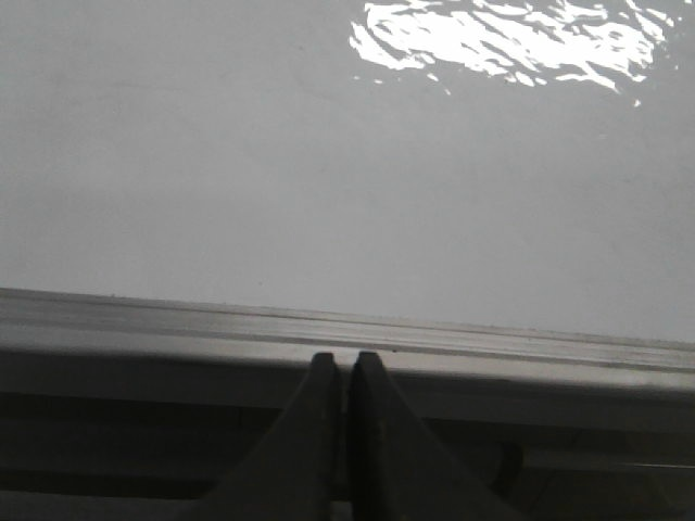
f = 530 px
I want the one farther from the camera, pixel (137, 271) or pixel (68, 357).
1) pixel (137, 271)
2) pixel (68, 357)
1)
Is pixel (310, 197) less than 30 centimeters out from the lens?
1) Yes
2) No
1)
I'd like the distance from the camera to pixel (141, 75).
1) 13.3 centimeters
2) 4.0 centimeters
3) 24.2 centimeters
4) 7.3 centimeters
3)
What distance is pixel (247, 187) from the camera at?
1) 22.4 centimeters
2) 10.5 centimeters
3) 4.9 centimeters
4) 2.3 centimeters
1)
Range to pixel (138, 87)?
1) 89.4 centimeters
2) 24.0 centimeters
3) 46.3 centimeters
2)
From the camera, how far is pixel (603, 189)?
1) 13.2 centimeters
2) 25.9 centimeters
2)
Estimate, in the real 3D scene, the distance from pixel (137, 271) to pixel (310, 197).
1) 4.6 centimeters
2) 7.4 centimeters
2)
